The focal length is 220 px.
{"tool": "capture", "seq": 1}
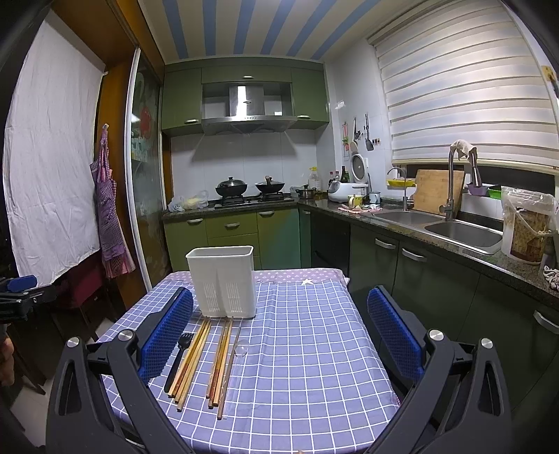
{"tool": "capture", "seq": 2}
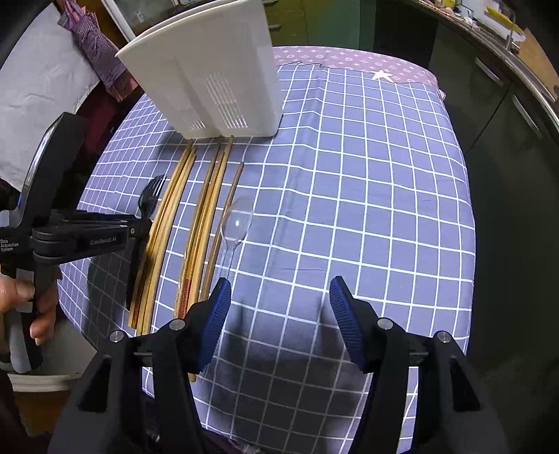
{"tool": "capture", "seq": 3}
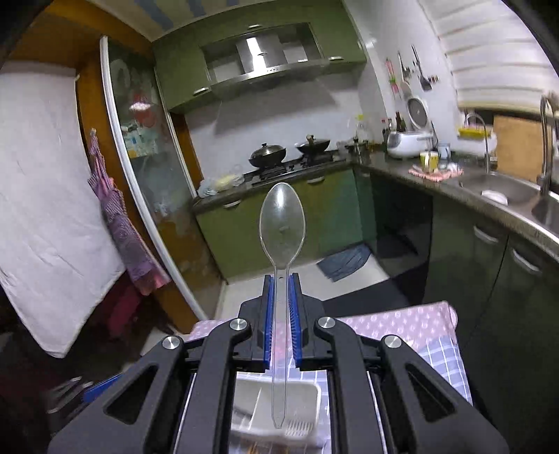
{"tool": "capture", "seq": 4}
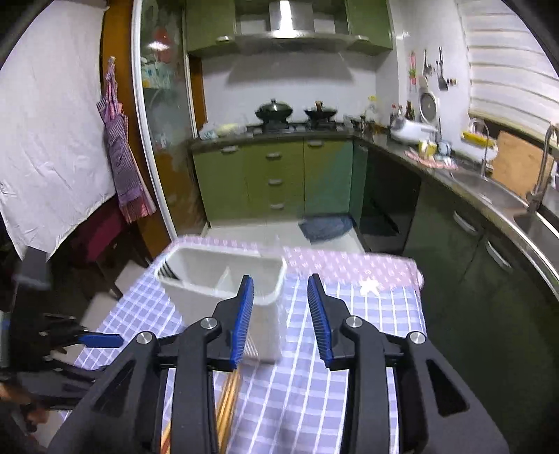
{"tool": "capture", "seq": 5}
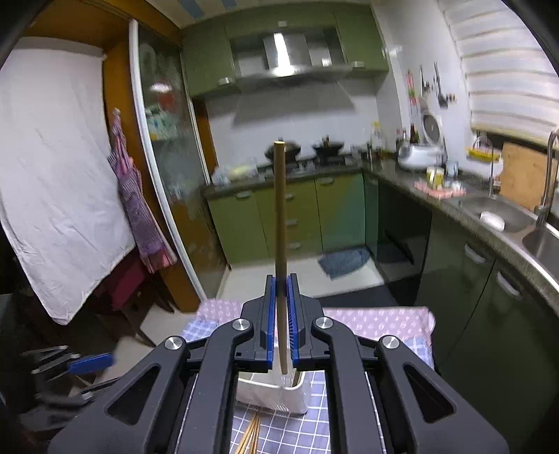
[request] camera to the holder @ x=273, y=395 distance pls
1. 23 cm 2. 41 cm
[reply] 1
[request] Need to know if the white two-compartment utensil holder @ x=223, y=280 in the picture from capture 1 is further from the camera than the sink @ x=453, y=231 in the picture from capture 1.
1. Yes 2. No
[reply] 2
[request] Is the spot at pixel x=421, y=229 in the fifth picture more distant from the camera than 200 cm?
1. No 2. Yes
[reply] 1
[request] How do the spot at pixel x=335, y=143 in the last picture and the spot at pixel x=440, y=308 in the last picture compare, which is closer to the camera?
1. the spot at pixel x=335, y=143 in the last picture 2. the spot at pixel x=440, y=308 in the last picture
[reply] 2
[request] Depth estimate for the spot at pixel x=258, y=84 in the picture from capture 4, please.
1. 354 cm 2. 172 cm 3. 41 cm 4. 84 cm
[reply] 2
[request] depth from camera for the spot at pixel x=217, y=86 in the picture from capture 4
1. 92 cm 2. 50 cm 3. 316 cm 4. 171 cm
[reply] 4
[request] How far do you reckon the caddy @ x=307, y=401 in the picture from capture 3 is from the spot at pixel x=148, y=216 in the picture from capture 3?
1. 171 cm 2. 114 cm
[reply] 2
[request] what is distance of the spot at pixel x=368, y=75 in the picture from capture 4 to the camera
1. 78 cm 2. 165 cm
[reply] 2
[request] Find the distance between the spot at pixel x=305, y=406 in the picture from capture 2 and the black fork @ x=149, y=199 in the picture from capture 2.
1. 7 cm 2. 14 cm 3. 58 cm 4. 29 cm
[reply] 4
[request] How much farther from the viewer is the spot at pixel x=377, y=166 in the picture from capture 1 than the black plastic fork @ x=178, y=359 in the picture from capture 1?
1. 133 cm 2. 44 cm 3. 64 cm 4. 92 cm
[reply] 1
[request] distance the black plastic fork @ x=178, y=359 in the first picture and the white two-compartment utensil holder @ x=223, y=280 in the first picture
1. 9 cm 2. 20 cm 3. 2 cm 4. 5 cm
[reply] 2
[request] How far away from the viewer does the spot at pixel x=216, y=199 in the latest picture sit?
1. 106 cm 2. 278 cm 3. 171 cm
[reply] 3
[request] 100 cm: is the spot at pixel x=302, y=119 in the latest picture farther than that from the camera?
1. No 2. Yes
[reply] 2
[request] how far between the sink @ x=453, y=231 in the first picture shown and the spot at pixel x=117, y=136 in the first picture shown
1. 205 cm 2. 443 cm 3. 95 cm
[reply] 1
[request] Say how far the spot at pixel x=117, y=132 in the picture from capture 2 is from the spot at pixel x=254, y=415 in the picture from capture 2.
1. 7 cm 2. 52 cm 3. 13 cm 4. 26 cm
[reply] 2
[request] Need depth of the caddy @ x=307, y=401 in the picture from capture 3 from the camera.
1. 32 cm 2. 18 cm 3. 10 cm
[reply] 2
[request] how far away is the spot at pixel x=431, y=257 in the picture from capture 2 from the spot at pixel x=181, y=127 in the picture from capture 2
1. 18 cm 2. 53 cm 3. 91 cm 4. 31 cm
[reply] 4
